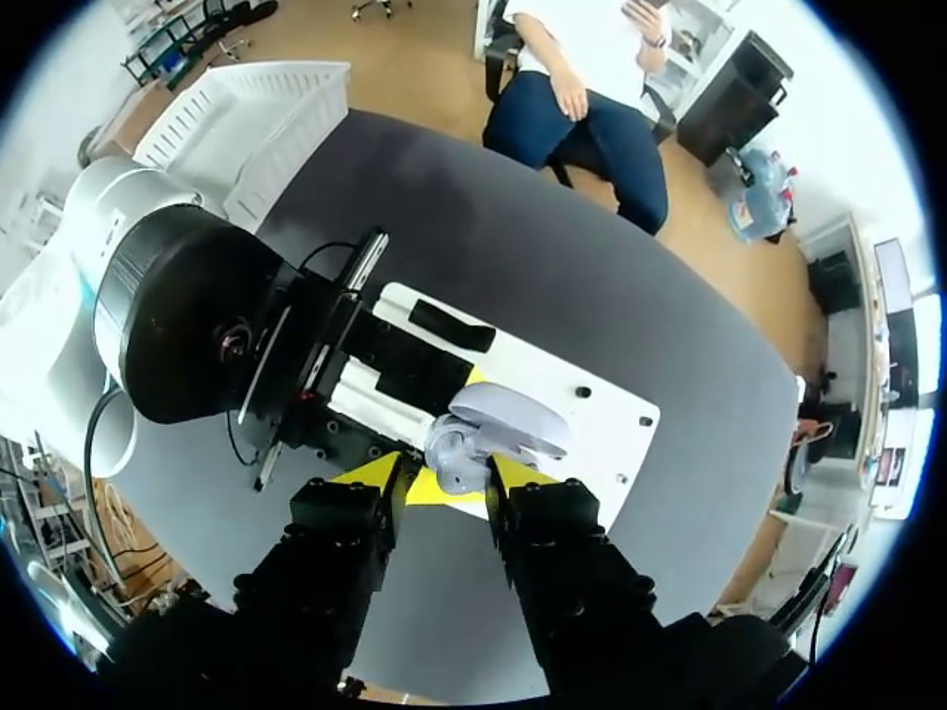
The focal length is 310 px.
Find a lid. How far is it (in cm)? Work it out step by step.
Position in the image: (537, 428)
Endpoints: (507, 431), (523, 395)
Size in pixels = √((523 - 507)² + (431 - 395)²) = 39 px
Actual size ≈ 1.4 cm
Distance from the camera = focal length × actual size / size in pixels = 310 × 1.4 / 39 = 11.1 cm
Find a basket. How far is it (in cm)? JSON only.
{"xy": [241, 132], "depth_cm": 29.8}
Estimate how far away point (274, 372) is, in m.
0.11
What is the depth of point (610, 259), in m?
0.29
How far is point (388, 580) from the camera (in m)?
0.24
